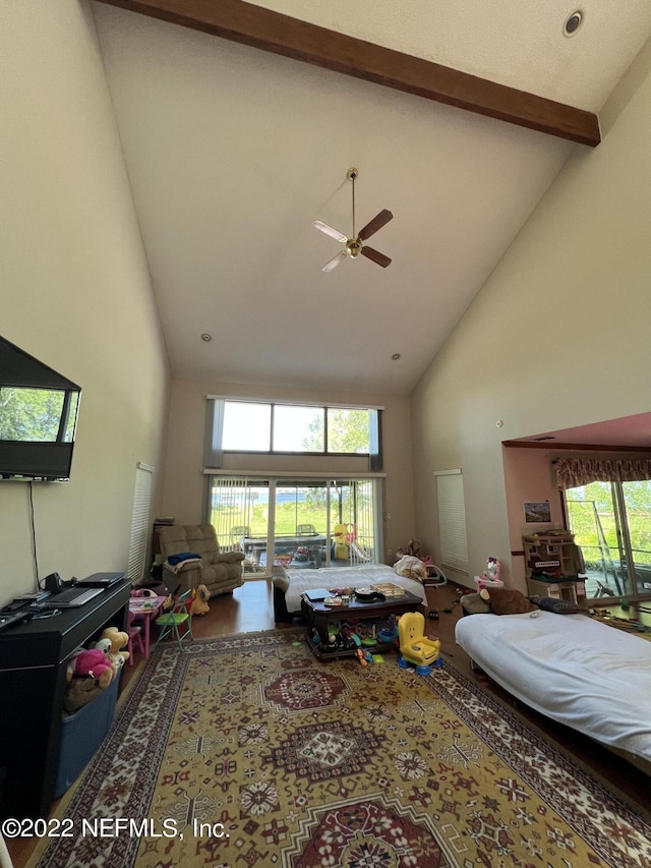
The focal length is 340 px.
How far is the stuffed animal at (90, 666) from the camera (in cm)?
196.3
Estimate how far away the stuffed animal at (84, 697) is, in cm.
188.2
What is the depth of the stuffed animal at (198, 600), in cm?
443.4
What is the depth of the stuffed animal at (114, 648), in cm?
236.5
